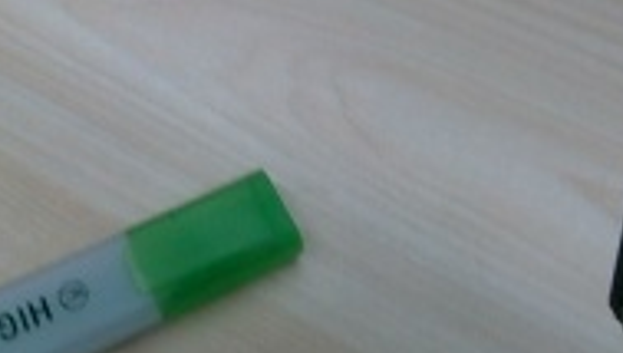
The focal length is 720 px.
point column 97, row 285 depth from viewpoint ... 16.8 cm
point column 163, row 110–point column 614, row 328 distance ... 13.0 cm
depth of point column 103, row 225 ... 18.8 cm
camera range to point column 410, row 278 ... 19.2 cm
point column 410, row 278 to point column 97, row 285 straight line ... 7.9 cm
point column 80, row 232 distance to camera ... 18.7 cm
